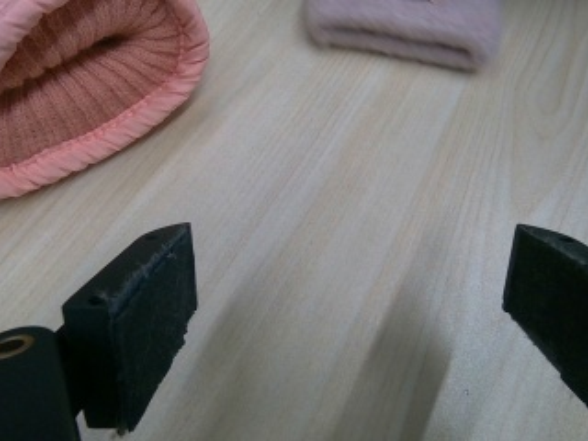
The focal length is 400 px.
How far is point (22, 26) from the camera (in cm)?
9.8
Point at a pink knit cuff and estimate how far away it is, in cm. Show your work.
Position in the image: (403, 28)
Edge pixels: (309, 36), (498, 36)
Apparent size = 498 - 309 = 189 px
True size ≈ 8.1 cm
Depth = focal length × true size / apparent size = 400 × 8.1 / 189 = 17.1 cm
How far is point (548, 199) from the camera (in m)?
0.146
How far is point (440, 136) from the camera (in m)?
0.154
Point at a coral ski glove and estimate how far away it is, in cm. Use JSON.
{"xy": [65, 90], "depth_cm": 12.0}
